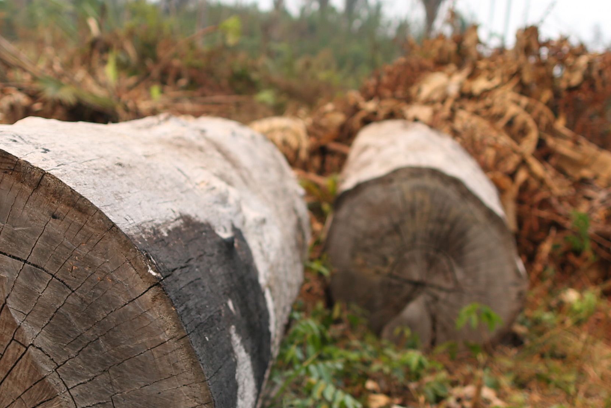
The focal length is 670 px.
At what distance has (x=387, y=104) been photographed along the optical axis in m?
5.59

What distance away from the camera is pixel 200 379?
50.2 inches

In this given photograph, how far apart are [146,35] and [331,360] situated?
6318 millimetres

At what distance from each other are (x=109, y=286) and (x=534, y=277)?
4.13 meters

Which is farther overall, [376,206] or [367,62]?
[367,62]

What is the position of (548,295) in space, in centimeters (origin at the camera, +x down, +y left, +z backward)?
(62, -166, -470)

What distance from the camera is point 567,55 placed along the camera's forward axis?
21.0 feet

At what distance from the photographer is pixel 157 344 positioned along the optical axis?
1256 mm

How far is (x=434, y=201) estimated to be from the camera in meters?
3.53

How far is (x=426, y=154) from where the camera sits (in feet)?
12.9

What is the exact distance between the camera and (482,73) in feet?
21.7

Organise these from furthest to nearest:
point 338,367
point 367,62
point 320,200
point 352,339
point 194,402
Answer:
1. point 367,62
2. point 320,200
3. point 352,339
4. point 338,367
5. point 194,402

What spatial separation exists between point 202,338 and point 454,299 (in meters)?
2.49

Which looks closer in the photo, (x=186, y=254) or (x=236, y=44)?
(x=186, y=254)

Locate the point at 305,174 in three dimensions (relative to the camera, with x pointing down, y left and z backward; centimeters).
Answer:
(-23, 1, -501)

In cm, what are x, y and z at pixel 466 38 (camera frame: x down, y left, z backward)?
(-172, -164, -684)

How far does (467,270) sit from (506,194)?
155cm

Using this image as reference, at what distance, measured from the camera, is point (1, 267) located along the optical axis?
1194 millimetres

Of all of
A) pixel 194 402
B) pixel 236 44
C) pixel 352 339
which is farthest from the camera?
pixel 236 44

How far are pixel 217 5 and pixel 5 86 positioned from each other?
20549 mm

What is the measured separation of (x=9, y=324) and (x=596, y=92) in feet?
20.2

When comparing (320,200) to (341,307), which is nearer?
(341,307)

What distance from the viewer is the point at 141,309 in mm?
1244
